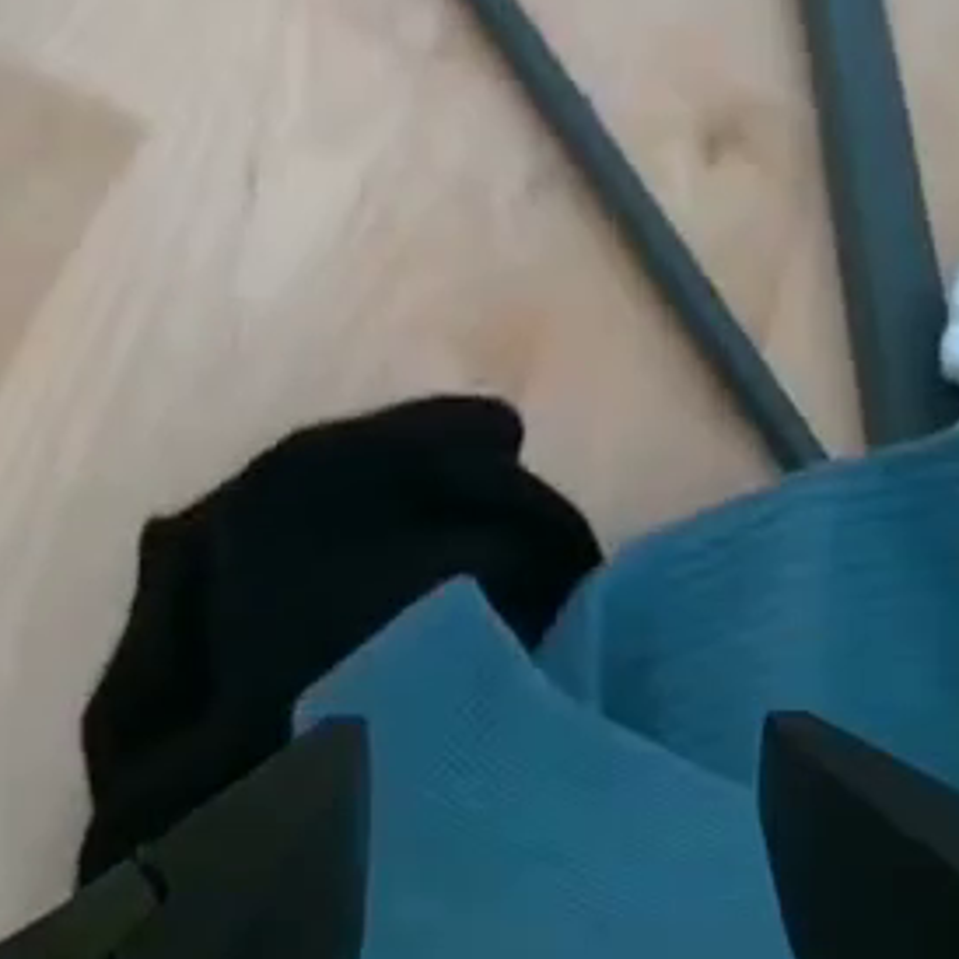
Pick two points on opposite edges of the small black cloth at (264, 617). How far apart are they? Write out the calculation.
Actual size ~ 8.7 cm
Endpoints: (80, 717), (533, 473)
Apparent size = sqrt((533 - 80)**2 + (717 - 473)**2) = 515 px
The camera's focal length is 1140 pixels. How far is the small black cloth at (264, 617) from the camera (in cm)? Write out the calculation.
Distance = focal length * actual size / apparent size = 1140 * 8.7 / 515 = 19.3 cm
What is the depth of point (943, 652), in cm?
19.9
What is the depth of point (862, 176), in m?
0.263
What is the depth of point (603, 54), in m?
0.266
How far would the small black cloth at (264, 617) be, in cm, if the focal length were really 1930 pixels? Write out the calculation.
Distance = focal length * actual size / apparent size = 1930 * 8.7 / 515 = 32.6 cm
